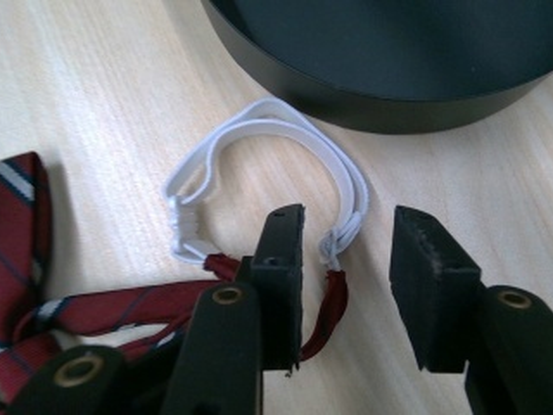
What depth does the camera see pixel [531, 127] at?
A: 23.7 centimetres B: 12.8 centimetres C: 43.9 centimetres D: 6.9 centimetres
Answer:
B
For this image, determine the depth of pixel [44, 230].
A: 28.5 centimetres B: 42.3 centimetres C: 19.1 centimetres D: 12.9 centimetres
Answer:
D
Who is nearer to the camera, pixel [512, 324] or pixel [358, 263]?
A: pixel [512, 324] B: pixel [358, 263]
Answer:
A
How much is the distance from pixel [44, 230] to pixel [69, 213]?
Answer:
1.1 centimetres
At what distance from the camera does pixel [69, 213] appear?
A: 26.0 centimetres B: 13.7 centimetres
Answer:
B
Need depth of pixel [474, 59] from the camera.
A: 21.7 centimetres B: 12.9 centimetres C: 7.6 centimetres
Answer:
B
Taking depth into account, what's the distance between pixel [254, 109] and pixel [474, 59]?
A: 8.1 centimetres B: 4.0 centimetres
Answer:
A
